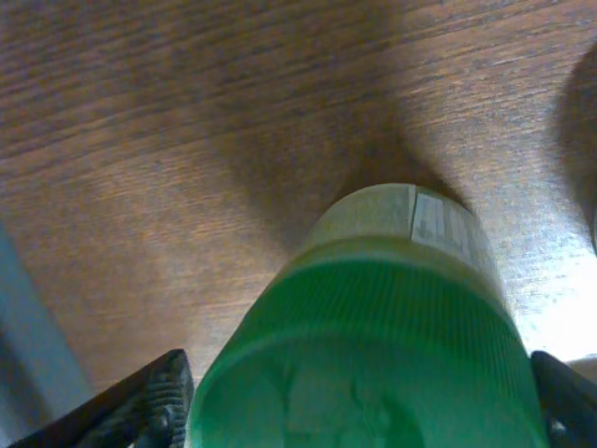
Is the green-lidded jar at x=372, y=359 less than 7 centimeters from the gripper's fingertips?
yes
